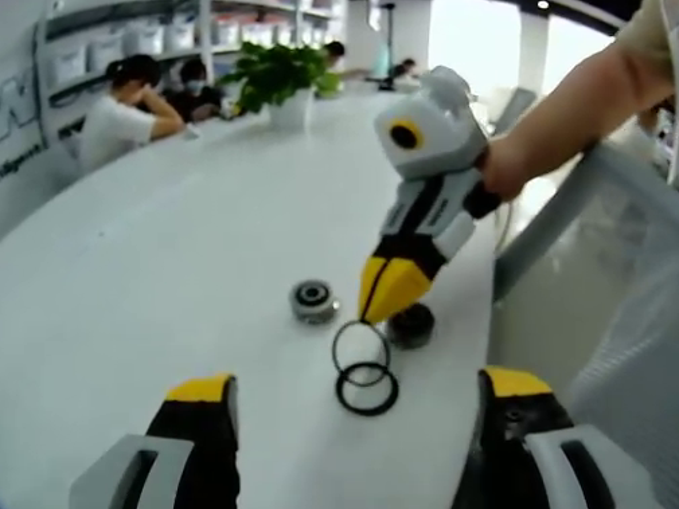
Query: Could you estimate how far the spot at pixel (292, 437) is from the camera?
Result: 0.171 metres from the camera.
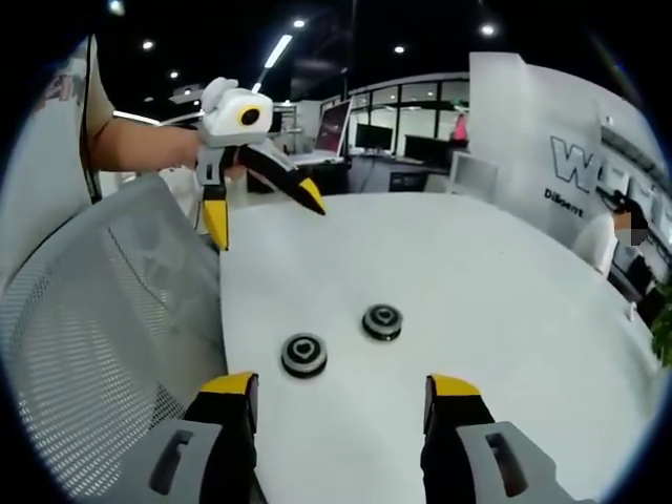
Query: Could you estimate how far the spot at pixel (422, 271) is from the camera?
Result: 0.348 metres from the camera.
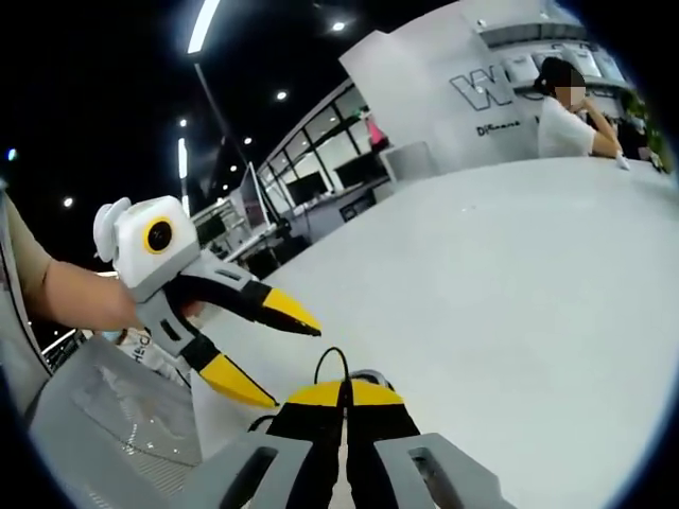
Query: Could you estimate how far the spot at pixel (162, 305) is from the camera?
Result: 0.126 metres from the camera.
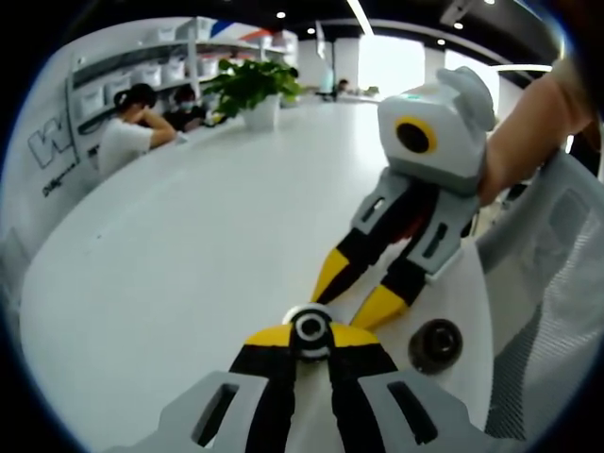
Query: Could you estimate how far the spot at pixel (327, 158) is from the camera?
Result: 0.398 metres from the camera.
